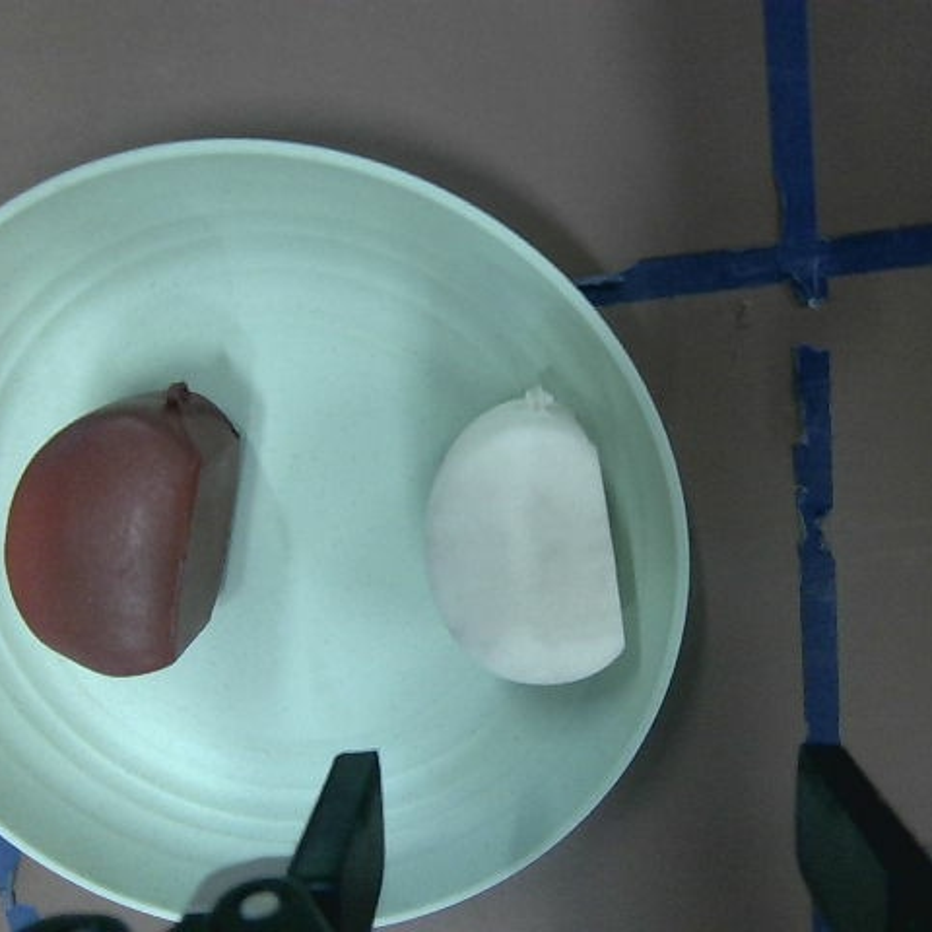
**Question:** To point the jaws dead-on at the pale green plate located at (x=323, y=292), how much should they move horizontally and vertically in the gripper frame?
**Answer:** left 0.059 meters; up 0.093 meters

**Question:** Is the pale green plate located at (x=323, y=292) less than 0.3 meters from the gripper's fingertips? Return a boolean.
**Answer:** true

